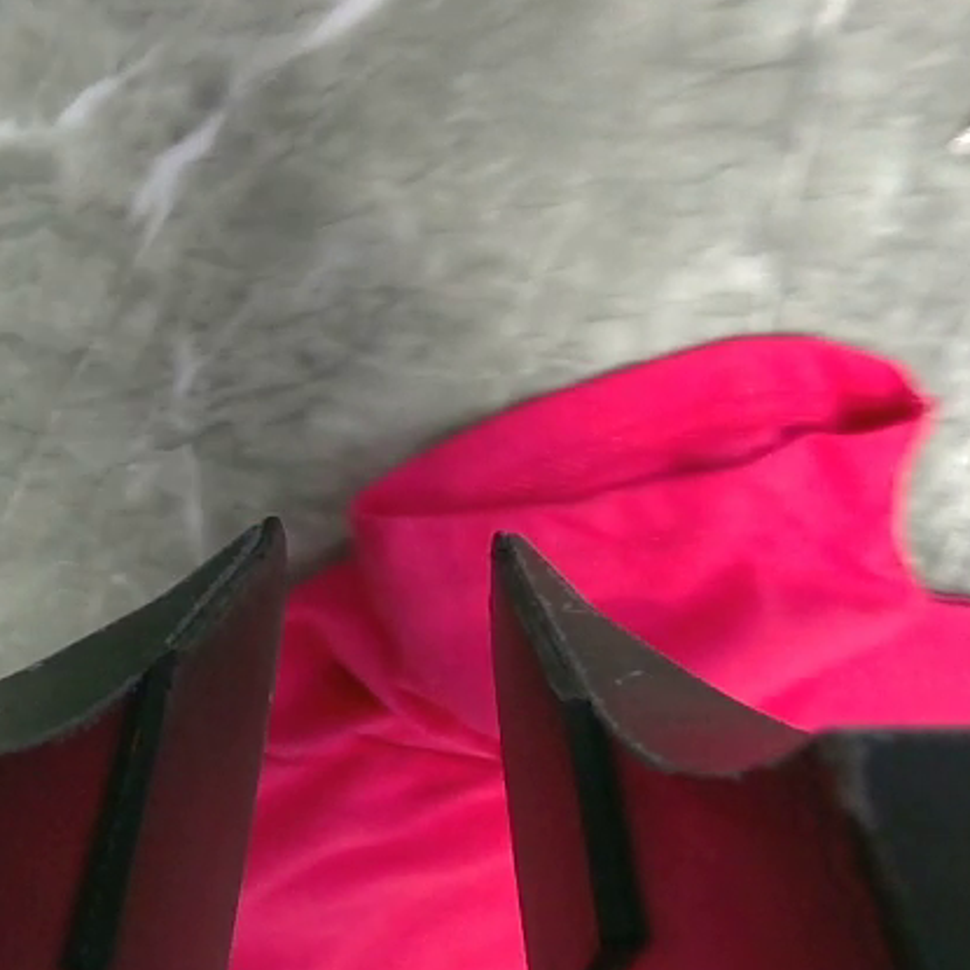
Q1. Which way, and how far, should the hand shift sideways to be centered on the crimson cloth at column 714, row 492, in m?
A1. 0.074 right

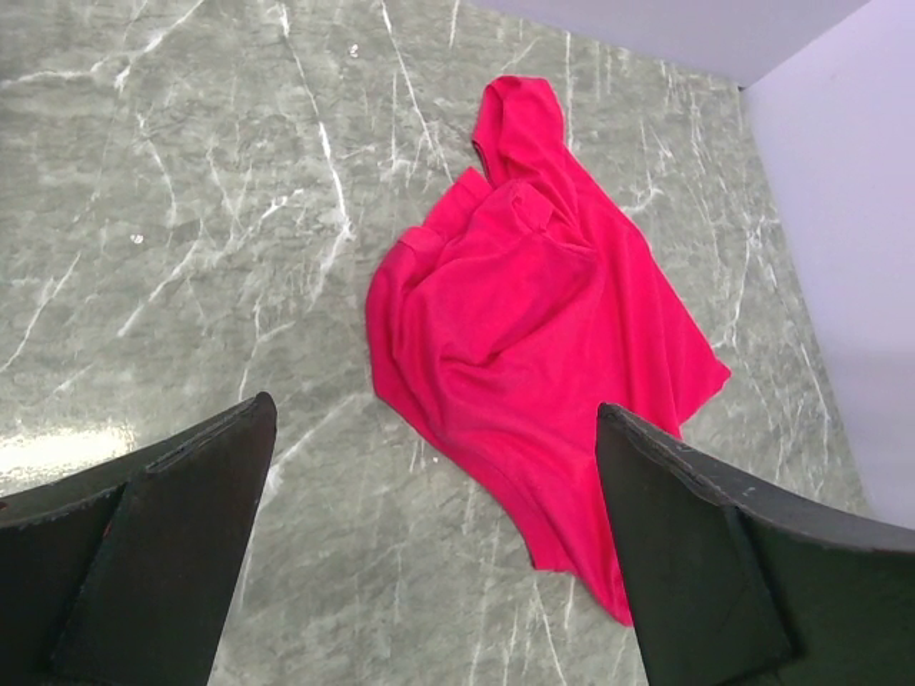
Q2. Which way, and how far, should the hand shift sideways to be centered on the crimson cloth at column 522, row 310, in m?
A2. 0.058 right

